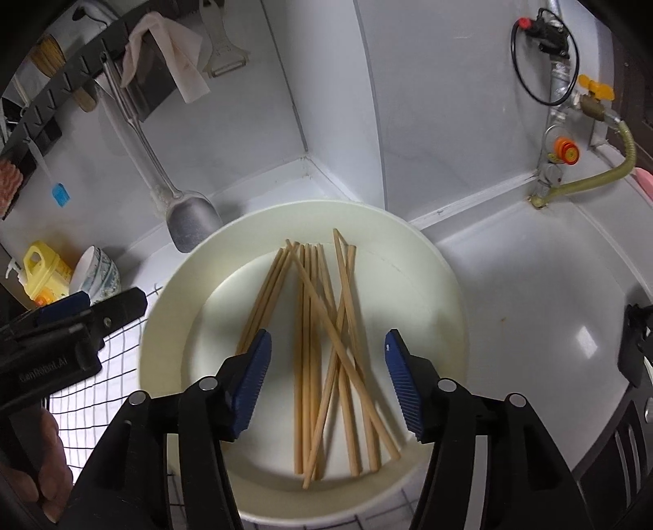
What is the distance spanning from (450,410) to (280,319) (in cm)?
20.0

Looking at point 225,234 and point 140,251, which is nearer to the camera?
point 225,234

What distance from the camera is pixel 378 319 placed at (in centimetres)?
22.3

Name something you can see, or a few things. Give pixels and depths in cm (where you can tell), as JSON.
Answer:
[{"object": "rag", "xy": [176, 57]}, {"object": "cream round basin", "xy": [433, 285], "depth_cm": 20.0}]

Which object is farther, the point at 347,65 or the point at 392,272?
the point at 392,272

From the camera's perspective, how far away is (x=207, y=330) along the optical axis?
0.833 feet

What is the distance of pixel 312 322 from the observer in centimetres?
23.3

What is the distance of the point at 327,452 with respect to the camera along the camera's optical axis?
6.38 inches

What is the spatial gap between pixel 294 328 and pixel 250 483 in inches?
5.98

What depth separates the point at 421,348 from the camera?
19.7 cm

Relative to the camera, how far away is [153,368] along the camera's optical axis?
0.627 ft

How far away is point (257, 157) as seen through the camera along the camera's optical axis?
1.303 feet

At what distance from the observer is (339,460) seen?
0.16 meters

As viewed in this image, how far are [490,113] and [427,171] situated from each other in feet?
0.37

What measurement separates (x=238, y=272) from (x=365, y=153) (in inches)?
7.81

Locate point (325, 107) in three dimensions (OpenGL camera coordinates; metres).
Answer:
(-0.003, 0.200, -0.245)

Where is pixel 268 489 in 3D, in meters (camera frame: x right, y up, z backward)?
(-0.047, -0.168, -0.143)

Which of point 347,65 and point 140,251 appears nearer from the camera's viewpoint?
point 347,65
